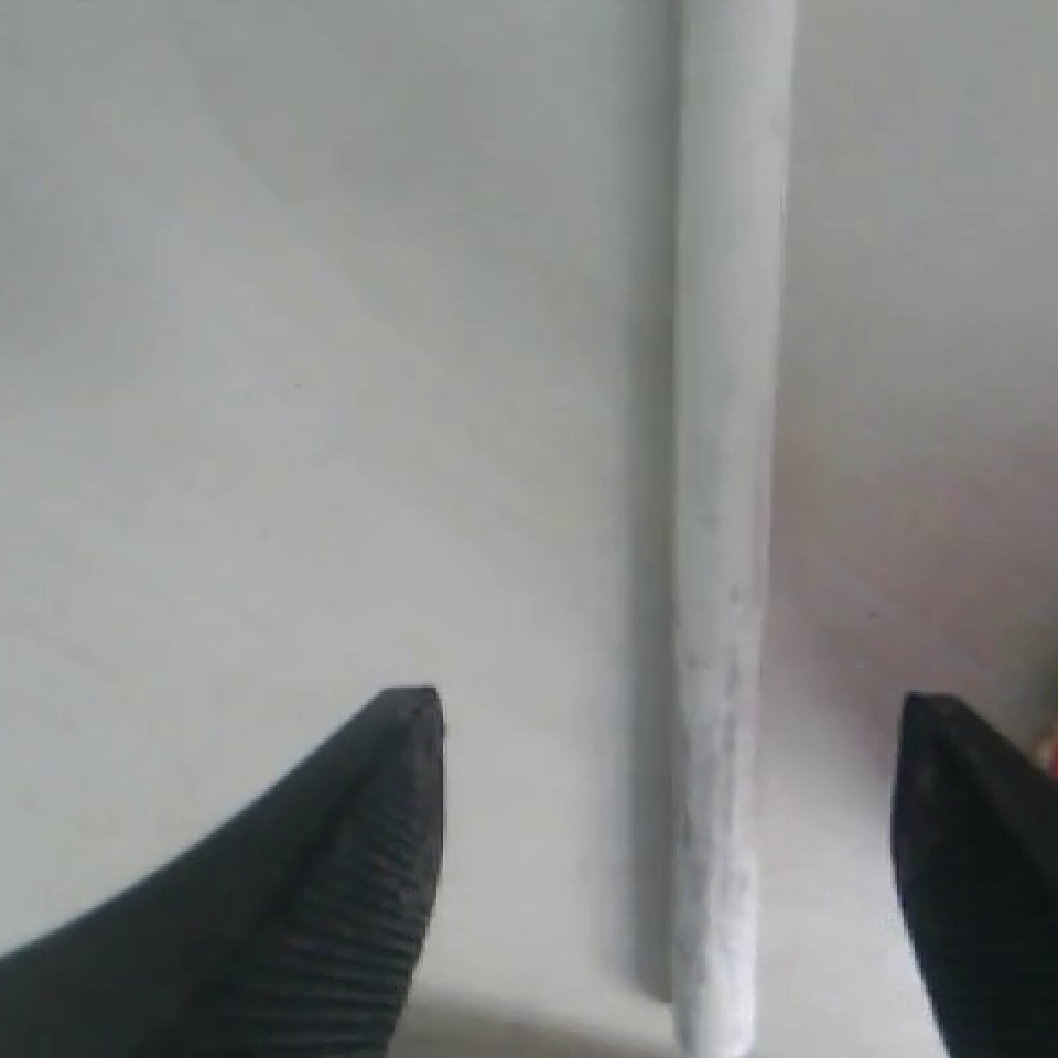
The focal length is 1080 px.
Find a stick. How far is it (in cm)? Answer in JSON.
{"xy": [737, 42], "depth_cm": 14.3}
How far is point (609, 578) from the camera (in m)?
0.17
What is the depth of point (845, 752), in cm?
18.7
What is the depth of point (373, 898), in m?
0.10
